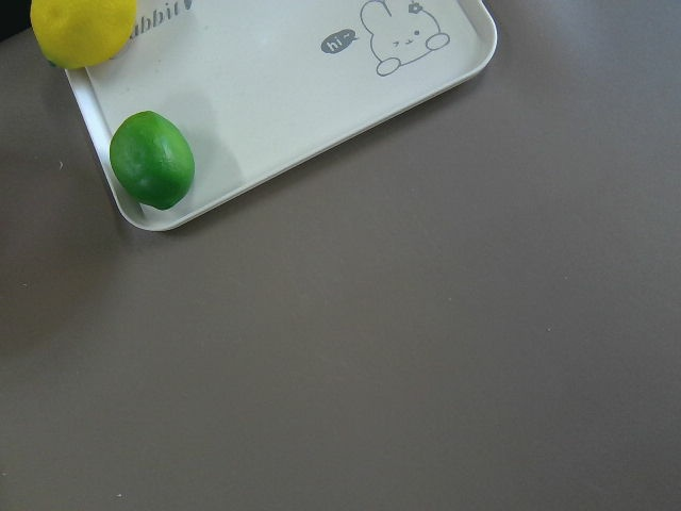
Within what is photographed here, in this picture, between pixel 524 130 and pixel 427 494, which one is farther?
pixel 524 130

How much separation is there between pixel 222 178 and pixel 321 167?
75 mm

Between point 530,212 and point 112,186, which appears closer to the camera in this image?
point 530,212

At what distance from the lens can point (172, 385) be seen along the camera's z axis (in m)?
0.352

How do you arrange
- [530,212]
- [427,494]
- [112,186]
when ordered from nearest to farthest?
1. [427,494]
2. [530,212]
3. [112,186]

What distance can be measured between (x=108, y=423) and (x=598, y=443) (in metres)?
0.333

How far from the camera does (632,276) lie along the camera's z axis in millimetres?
328

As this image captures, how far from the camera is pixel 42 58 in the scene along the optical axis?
411mm

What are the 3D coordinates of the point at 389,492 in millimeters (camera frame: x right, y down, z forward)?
(32, 153, 324)

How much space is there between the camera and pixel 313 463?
0.332 metres

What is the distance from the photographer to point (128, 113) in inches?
15.36

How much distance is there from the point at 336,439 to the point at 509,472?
11.3cm

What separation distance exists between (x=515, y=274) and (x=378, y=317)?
9.8 cm

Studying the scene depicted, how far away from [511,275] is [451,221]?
0.054m

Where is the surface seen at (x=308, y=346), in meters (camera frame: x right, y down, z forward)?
(-0.023, 0.062, 0.346)

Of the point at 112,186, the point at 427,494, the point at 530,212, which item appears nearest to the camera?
the point at 427,494

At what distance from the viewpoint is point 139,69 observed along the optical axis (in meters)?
0.395

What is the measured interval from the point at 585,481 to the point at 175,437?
0.273 m

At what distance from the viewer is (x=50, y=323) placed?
0.371m

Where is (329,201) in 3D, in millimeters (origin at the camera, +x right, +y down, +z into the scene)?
(-9, -41, 361)

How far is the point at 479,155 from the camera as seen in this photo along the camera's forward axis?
353mm

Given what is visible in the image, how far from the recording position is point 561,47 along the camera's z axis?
36.0 cm

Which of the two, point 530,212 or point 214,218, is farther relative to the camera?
point 214,218
